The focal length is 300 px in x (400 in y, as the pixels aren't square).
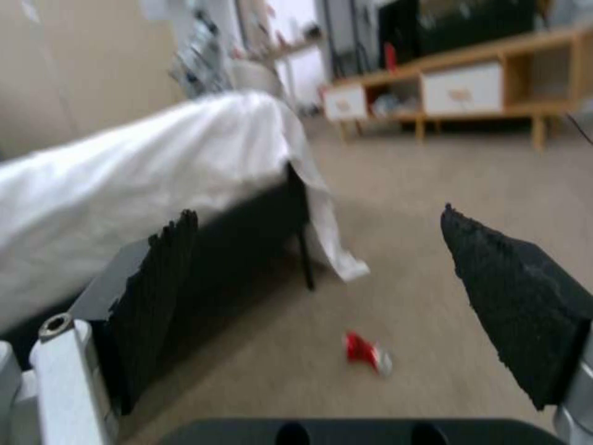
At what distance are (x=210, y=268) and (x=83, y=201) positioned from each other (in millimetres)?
318

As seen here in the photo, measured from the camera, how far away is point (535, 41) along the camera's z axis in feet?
4.56

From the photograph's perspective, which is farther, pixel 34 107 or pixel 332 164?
pixel 34 107

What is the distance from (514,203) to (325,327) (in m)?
0.85

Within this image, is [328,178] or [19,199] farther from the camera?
[328,178]

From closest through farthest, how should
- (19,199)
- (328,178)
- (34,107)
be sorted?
1. (19,199)
2. (328,178)
3. (34,107)

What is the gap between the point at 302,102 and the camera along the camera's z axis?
14.102 ft

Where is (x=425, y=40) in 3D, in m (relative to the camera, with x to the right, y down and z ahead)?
(0.908, -0.954, 2.103)

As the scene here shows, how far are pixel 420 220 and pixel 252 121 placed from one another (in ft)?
2.53

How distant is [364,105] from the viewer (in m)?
2.25

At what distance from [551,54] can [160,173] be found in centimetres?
186.3

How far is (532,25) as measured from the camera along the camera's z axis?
1583mm

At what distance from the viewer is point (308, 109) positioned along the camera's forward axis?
4.23 m

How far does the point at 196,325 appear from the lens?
1.08 meters

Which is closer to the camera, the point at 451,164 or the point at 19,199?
the point at 19,199

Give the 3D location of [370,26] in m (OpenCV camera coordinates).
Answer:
(1.043, -2.067, 4.227)

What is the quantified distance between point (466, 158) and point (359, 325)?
3.773ft

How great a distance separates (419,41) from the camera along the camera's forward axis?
2143mm

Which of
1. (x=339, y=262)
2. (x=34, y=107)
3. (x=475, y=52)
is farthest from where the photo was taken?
(x=34, y=107)

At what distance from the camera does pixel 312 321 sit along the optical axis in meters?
0.94

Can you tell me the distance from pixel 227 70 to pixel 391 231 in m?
2.39

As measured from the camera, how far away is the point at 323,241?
1.06 metres

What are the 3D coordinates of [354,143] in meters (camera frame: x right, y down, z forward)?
(0.472, -0.475, 2.459)
